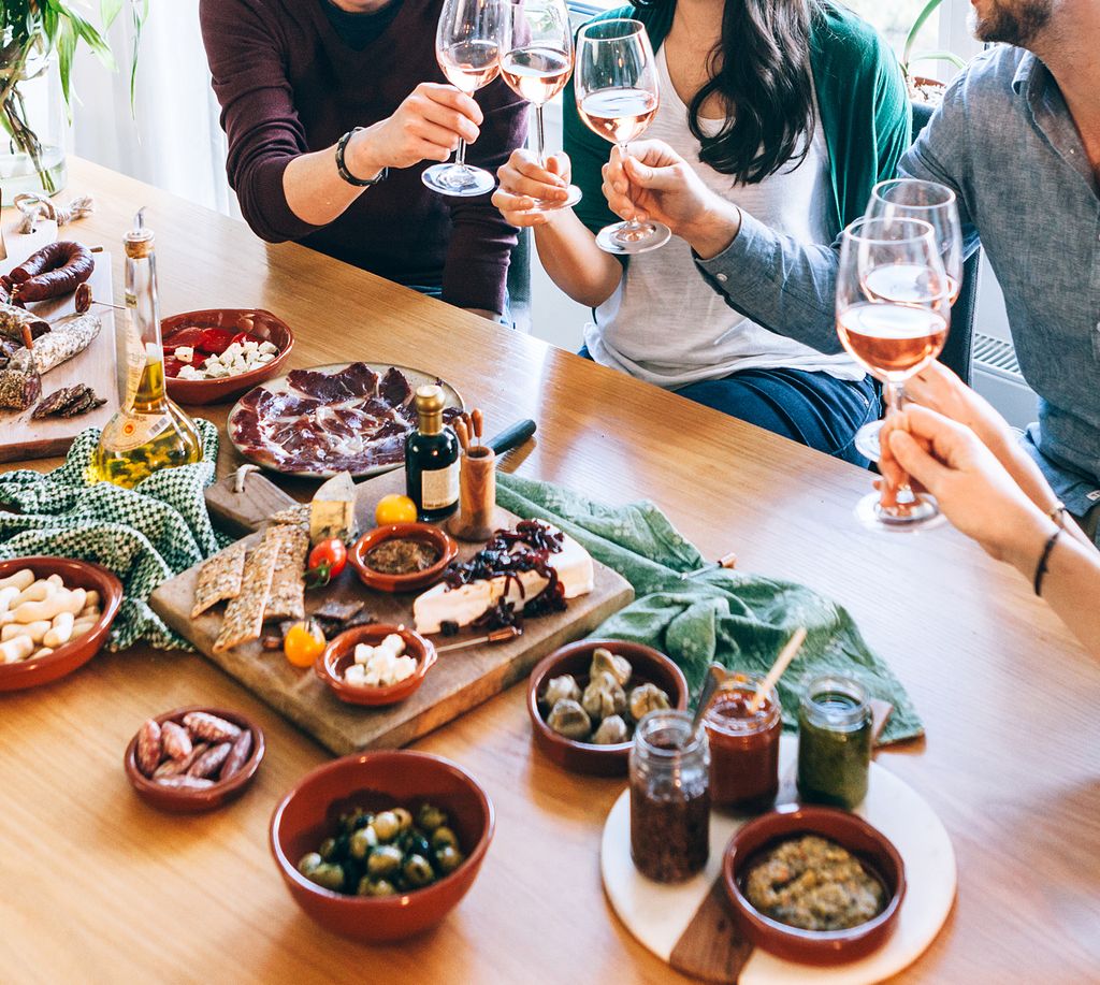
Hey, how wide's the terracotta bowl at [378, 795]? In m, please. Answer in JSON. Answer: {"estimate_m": 0.15}
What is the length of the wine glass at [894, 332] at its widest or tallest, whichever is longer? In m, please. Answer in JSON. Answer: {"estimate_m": 0.22}
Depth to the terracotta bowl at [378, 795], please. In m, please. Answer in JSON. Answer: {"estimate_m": 1.26}
